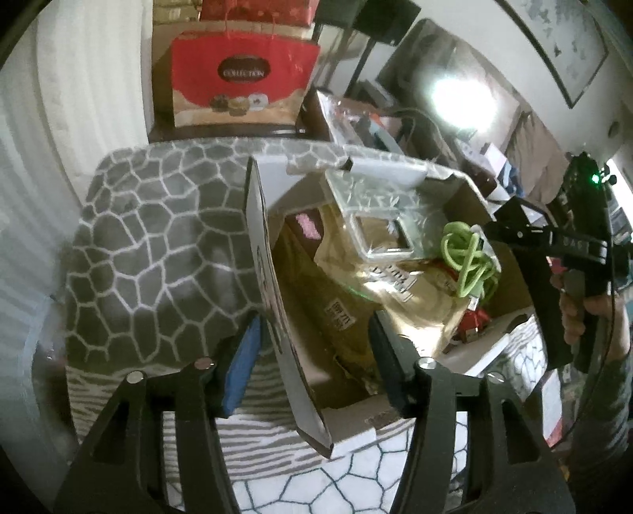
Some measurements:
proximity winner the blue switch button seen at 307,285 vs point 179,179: not in frame
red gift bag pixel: 241,83
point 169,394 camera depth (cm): 6.2
